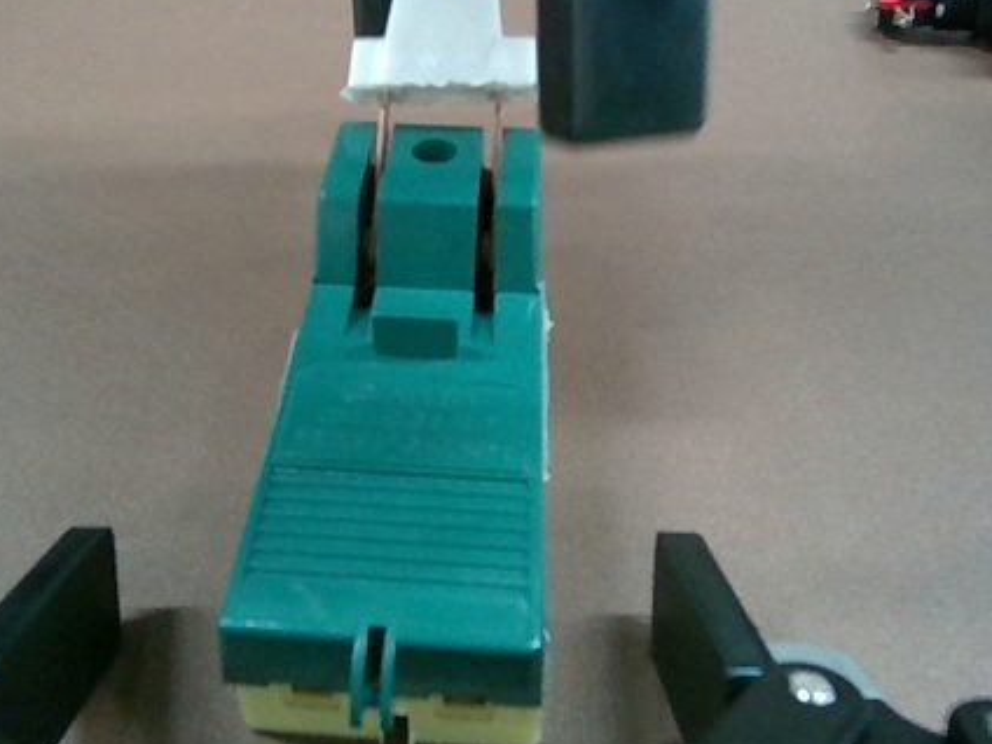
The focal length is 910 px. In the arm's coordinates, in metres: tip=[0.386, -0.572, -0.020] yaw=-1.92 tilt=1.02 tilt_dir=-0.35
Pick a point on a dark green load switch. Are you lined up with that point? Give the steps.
Dark green load switch: at (398, 445)
Where the gripper would land if it went straight down: (383, 586)
Gap right in the image ≈ 0.004 m
Gap up in the image ≈ -0.002 m
Image right, in the arm's axes = (cos(yaw), sin(yaw)) = (cos(-1.92), sin(-1.92)) = (-0.342, -0.940)
Image up, in the arm's axes = (-sin(yaw), cos(yaw)) = (0.940, -0.342)
Move = gap right × image right + gap up × image up = 0.004 × (-0.342, -0.940) + (-0.002) × (0.940, -0.342) = (-0.003, -0.003) m
Target = tip + move = (0.386, -0.572) + (-0.003, -0.003) = (0.383, -0.575) m
Length of the move = √((-0.003)² + (-0.003)²) = 0.004 m
Lined up (within 0.02 m)? 0.004 < 0.02, so yes
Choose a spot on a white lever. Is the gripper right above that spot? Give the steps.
White lever: at (438, 47)
Where the gripper would land if it went straight down: (383, 586)
Gap right in the image ≈ 0.012 m
Gap up in the image ≈ 0.076 m
Image right, in the arm's axes = (cos(yaw), sin(yaw)) = (cos(-1.92), sin(-1.92)) = (-0.342, -0.940)
Image up, in the arm's axes = (-sin(yaw), cos(yaw)) = (0.940, -0.342)
Move = gap right × image right + gap up × image up = 0.012 × (-0.342, -0.940) + 0.076 × (0.940, -0.342) = (0.067, -0.037) m
Target = tip + move = (0.386, -0.572) + (0.067, -0.037) = (0.453, -0.609) m
Length of the move = √(0.067² + (-0.037)²) = 0.077 m
Lined up (within 0.02 m)? 0.077 ≥ 0.02, so no
